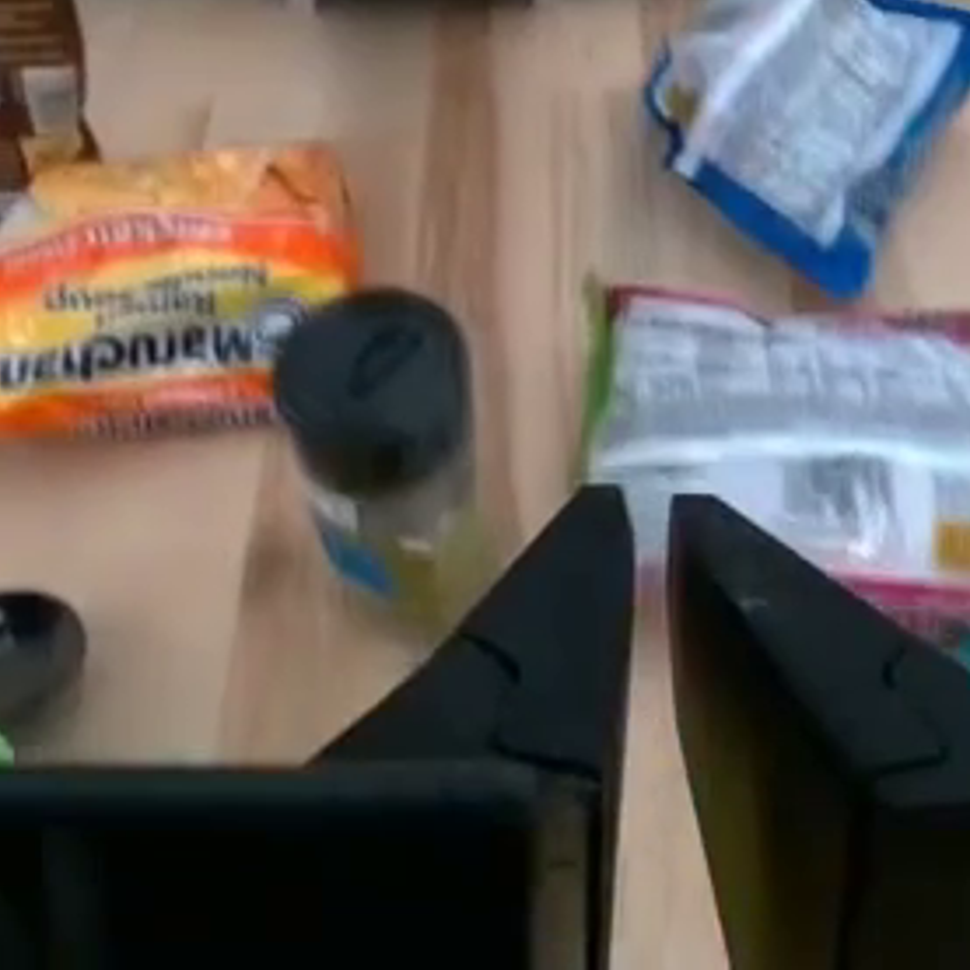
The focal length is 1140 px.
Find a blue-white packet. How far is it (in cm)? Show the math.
Pixel: (814, 78)
Endpoints: (694, 27), (920, 160)
Size in the image = sqrt((920 - 694)^2 + (160 - 27)^2) = 262 px
Real size ≈ 9.3 cm
Distance = focal length * real size / size in the image = 1140 * 9.3 / 262 = 40.5 cm
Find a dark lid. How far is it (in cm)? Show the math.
Pixel: (372, 369)
Endpoints: (335, 302), (421, 474)
Size in the image = sqrt((421 - 335)^2 + (474 - 302)^2) = 192 px
Real size ≈ 4.3 cm
Distance = focal length * real size / size in the image = 1140 * 4.3 / 192 = 25.5 cm
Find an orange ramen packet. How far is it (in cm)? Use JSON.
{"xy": [152, 267], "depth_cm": 36.7}
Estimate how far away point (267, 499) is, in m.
0.352
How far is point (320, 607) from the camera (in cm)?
33.0
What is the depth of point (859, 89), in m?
0.398
